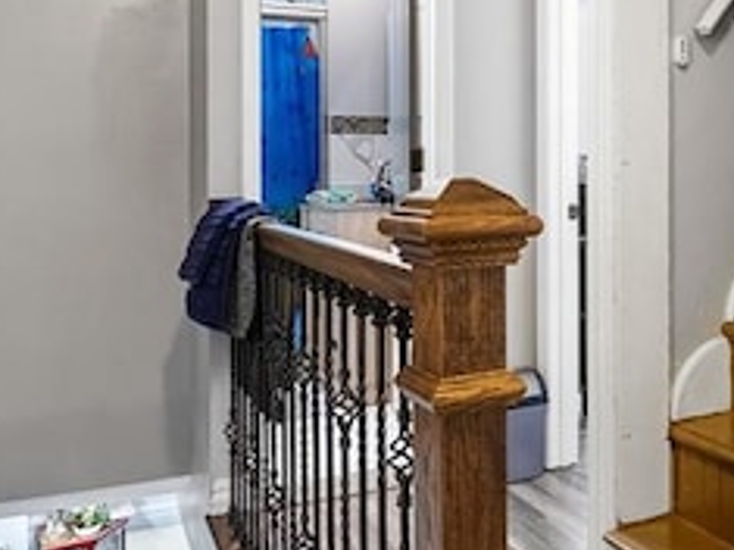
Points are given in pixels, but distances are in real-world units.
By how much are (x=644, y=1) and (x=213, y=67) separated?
5.18 feet

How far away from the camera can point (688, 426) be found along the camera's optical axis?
220 centimetres

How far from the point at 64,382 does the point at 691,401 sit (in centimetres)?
246

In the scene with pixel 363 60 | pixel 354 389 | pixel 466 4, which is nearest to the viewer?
pixel 354 389

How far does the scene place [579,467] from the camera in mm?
3366

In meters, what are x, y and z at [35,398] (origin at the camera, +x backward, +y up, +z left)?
(-3.61, -0.45, 1.23)

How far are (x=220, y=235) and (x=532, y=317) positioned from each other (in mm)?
1433

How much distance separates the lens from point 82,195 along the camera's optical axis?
11.7 feet

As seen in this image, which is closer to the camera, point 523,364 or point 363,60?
point 523,364

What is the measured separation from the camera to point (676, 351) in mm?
2214

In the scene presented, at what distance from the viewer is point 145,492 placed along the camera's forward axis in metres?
3.79

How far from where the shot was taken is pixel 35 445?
3638 mm

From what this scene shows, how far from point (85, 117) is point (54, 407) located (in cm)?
114

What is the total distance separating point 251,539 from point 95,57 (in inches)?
76.8

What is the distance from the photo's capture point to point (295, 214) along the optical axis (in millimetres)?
4779

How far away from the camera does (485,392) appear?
4.06ft

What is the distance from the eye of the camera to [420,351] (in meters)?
1.26

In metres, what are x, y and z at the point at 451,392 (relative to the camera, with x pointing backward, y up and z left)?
(-1.23, -0.16, -0.13)

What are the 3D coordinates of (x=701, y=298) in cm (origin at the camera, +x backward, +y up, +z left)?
(-223, -6, -92)

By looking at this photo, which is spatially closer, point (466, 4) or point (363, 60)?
point (466, 4)

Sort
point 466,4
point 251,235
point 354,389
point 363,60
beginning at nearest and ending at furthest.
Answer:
point 354,389
point 251,235
point 466,4
point 363,60

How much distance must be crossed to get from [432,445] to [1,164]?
2.72 metres
